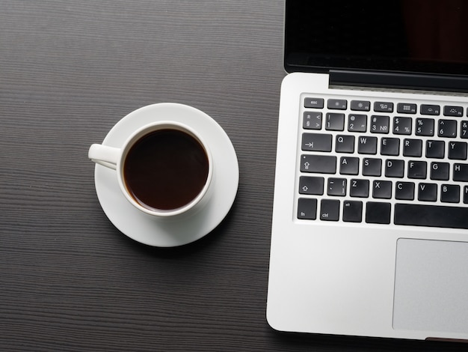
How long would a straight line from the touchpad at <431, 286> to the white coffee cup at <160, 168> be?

9.7 in

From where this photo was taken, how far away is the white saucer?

26.8 in

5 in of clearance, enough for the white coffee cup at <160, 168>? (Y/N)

Y

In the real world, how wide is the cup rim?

3.0 in

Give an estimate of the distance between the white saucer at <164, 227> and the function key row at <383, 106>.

8.3 in

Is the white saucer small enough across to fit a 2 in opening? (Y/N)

N

